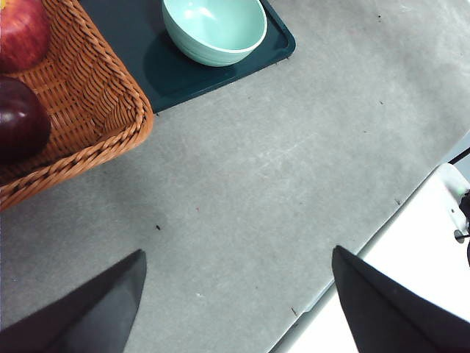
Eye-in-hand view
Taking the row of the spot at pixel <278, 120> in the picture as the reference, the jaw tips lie below it.
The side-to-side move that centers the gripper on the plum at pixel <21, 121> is 16 centimetres left.
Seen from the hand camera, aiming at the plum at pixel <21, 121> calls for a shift up.
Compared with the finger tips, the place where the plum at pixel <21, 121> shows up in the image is higher.
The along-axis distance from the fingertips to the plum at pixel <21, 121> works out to 13 centimetres.
